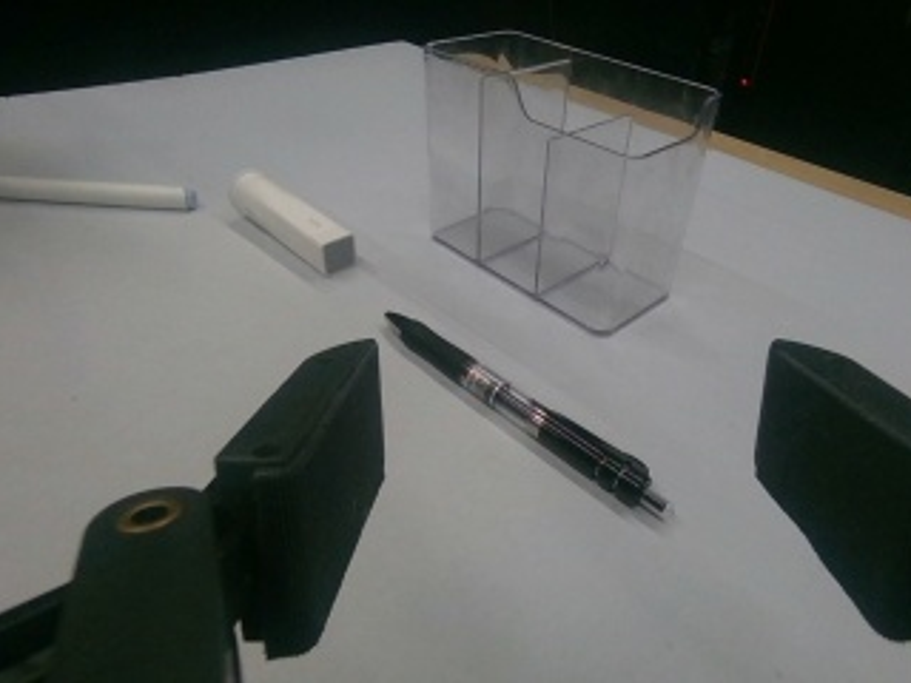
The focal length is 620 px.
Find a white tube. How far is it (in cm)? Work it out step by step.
Location: (303, 229)
Endpoints: (280, 239), (307, 202)
Size in the image = sqrt((307 - 280)^2 + (239 - 202)^2) = 46 px
True size ≈ 2.4 cm
Distance = focal length * true size / size in the image = 620 * 2.4 / 46 = 32.3 cm
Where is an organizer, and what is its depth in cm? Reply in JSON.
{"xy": [570, 212], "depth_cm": 26.2}
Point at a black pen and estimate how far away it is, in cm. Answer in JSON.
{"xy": [593, 456], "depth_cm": 21.5}
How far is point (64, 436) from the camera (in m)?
0.219
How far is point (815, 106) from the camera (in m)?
1.837
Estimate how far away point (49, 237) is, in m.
0.326
